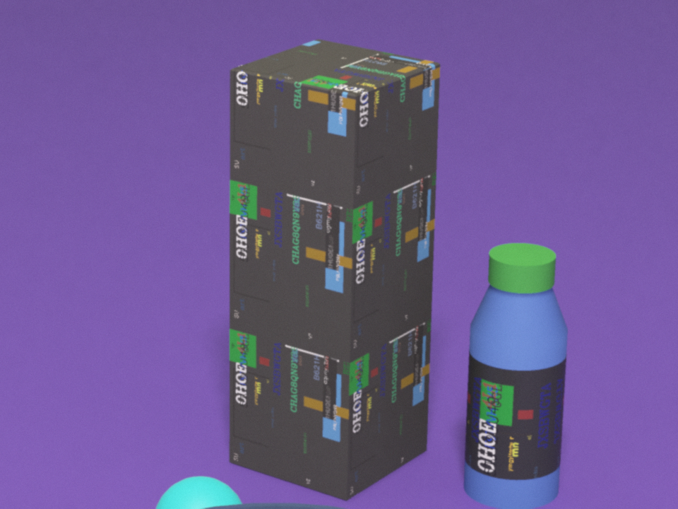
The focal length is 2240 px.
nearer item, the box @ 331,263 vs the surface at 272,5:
The box @ 331,263
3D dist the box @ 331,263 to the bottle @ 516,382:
0.099m
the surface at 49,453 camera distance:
1.073m
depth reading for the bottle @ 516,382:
1.004m
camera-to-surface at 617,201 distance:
1.443m
